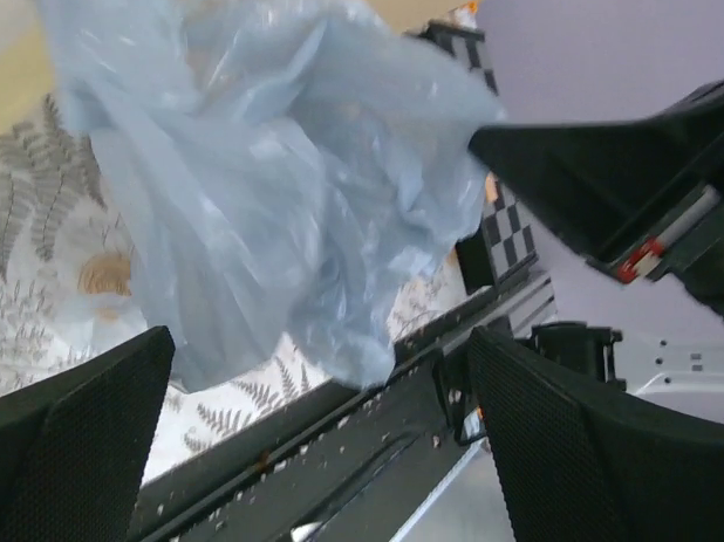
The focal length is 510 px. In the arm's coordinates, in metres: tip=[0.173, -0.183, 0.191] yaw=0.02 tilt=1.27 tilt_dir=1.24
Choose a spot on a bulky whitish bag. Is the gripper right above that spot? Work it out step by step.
Bulky whitish bag: pixel (280, 121)
Where the gripper would land: (203, 342)
Offset right in the picture: about 0.023 m
Offset up in the picture: about 0.097 m
Picture right, in the arm's axes = (cos(yaw), sin(yaw)) = (cos(0.02), sin(0.02)) = (1.000, 0.020)
Picture up, in the arm's axes = (-sin(yaw), cos(yaw)) = (-0.020, 1.000)
Move = offset right * picture right + offset up * picture up = 0.023 * (1.000, 0.020) + 0.097 * (-0.020, 1.000) = (0.021, 0.097) m
New position = tip + move = (0.173, -0.183) + (0.021, 0.097) = (0.194, -0.086) m
Distance to move = sqrt(0.021^2 + 0.097^2) = 0.099 m
Lined up (within 0.02 m)? 0.099 >= 0.02, so no
